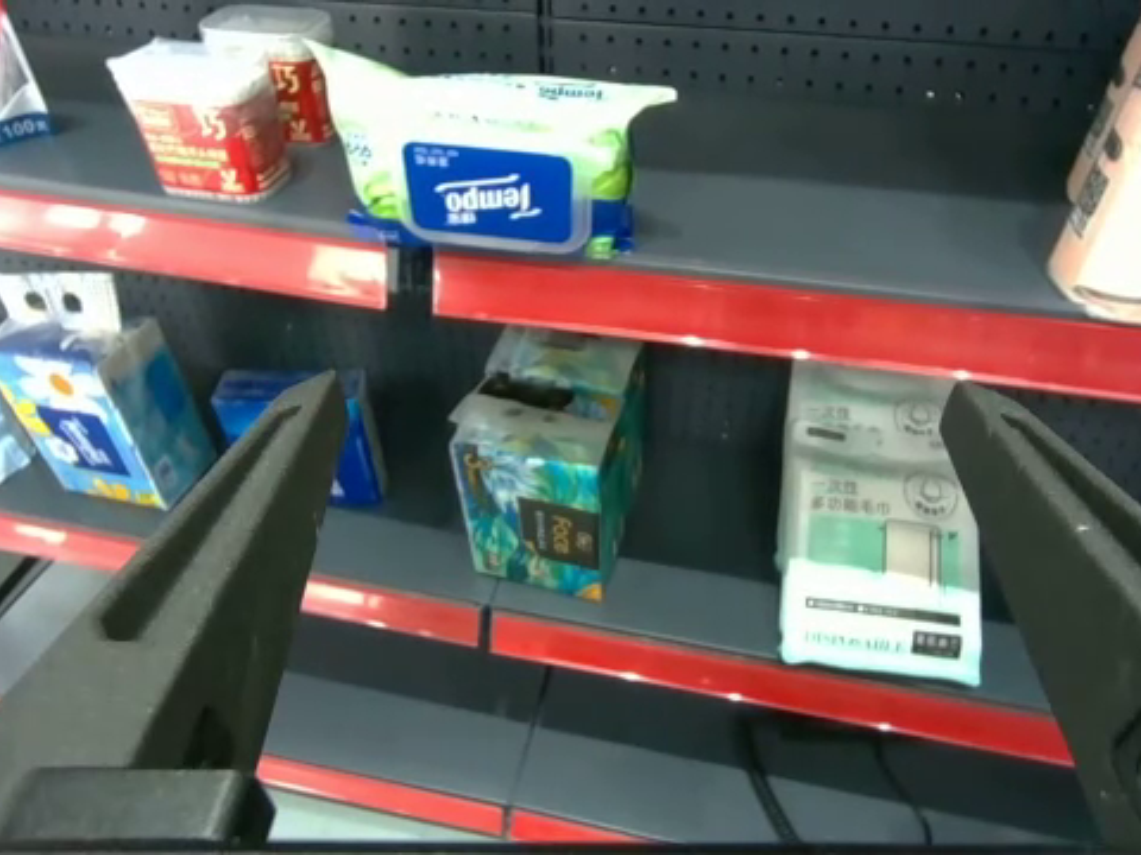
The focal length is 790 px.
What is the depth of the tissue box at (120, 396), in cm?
77.5
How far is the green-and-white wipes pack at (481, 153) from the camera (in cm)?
42.5
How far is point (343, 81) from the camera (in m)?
0.417
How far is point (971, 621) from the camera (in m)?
0.695
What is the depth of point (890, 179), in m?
0.556
